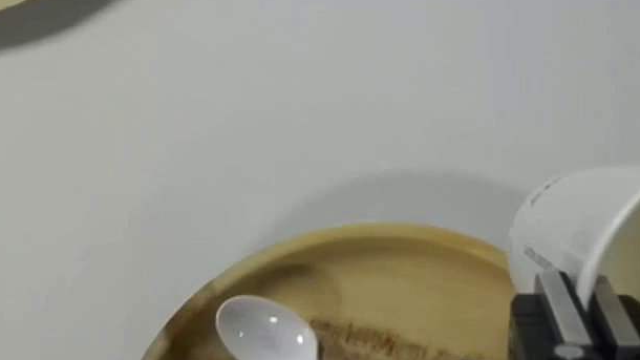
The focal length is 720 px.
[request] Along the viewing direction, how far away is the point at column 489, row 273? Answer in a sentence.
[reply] The point at column 489, row 273 sits 33.6 centimetres from the camera.
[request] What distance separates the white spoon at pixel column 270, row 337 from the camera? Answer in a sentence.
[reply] The scene depth at the white spoon at pixel column 270, row 337 is 35.0 centimetres.
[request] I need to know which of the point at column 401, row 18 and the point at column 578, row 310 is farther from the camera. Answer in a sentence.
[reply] From the camera's viewpoint, the farther of the point at column 401, row 18 and the point at column 578, row 310 is the point at column 401, row 18.
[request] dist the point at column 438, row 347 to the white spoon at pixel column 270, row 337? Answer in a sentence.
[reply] The actual distance between the point at column 438, row 347 and the white spoon at pixel column 270, row 337 is close to 8.4 centimetres.
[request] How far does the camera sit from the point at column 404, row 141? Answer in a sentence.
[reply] The point at column 404, row 141 is at a depth of 34.3 centimetres.
